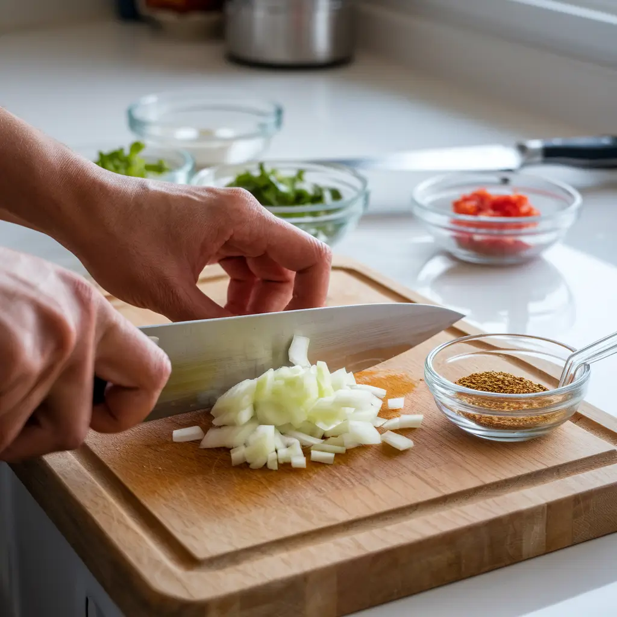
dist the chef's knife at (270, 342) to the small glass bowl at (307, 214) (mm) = 226
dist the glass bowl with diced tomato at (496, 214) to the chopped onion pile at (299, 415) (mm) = 322
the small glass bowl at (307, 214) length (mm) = 121
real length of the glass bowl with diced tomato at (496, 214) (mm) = 115
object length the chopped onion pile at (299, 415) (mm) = 131
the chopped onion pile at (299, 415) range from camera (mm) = 787
